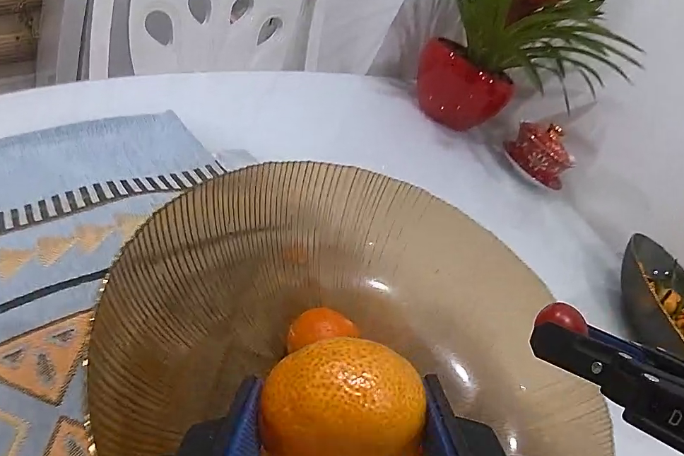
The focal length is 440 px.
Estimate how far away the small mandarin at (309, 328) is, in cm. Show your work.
True size ≈ 3.4 cm
Opposite edges: (287, 334), (349, 319)
Size in the image = sqrt((349 - 287)^2 + (334 - 319)^2) = 64 px
Distance from the camera = focal length * true size / size in the image = 440 * 3.4 / 64 = 23.4 cm
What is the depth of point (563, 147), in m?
0.60
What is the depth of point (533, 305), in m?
0.27
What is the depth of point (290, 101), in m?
0.49
